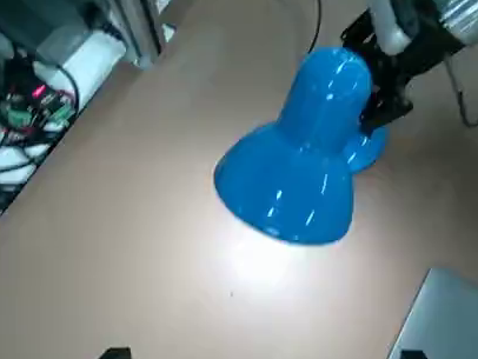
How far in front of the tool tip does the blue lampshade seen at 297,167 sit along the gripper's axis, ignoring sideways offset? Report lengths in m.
0.17

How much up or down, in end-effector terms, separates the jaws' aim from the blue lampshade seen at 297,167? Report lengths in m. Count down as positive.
-0.06

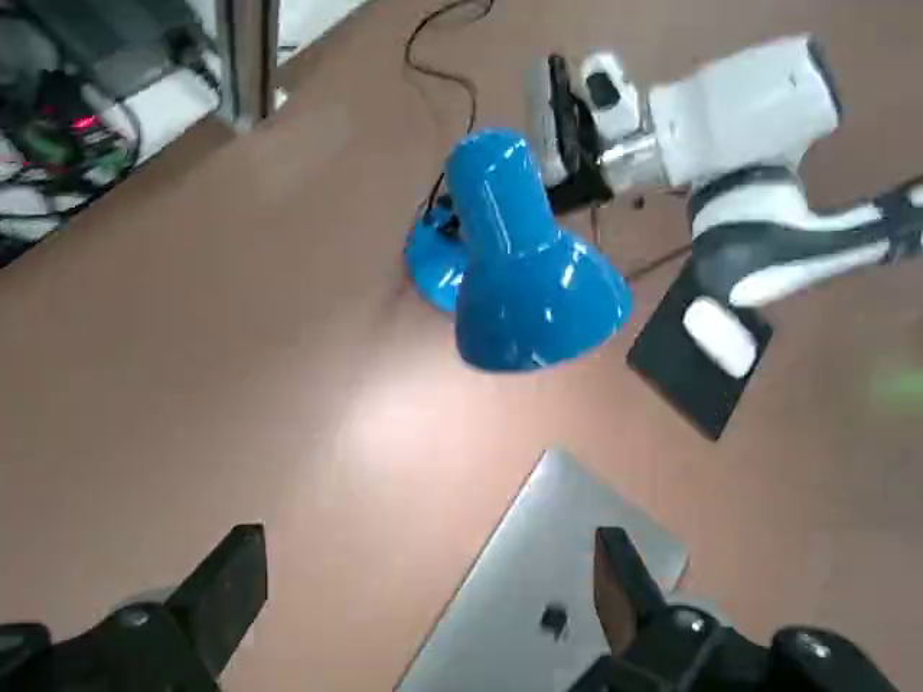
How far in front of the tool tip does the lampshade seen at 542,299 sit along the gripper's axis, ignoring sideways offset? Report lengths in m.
0.15

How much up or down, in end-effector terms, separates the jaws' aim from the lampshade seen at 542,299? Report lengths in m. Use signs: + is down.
-0.06

